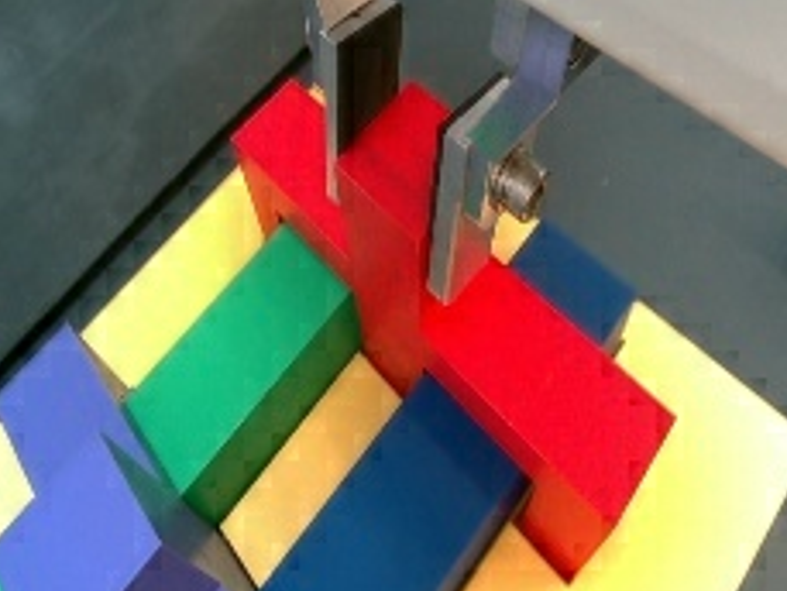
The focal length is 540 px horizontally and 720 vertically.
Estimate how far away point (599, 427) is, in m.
0.146
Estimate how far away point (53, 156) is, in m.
0.299
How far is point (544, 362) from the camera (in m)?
0.155
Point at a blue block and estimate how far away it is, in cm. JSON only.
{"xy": [376, 568], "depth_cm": 15.0}
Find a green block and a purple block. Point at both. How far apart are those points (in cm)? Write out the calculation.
Green block: at (259, 362), depth ≈ 18.3 cm
Purple block: at (63, 396), depth ≈ 17.1 cm
Gap across the image ≈ 6.1 cm
Depth gap = 18.3 - 17.1 = 1.2 cm
Distance = sqrt(gap across the image^2 + depth gap^2) = sqrt(6.1^2 + 1.2^2) = 6.2 cm
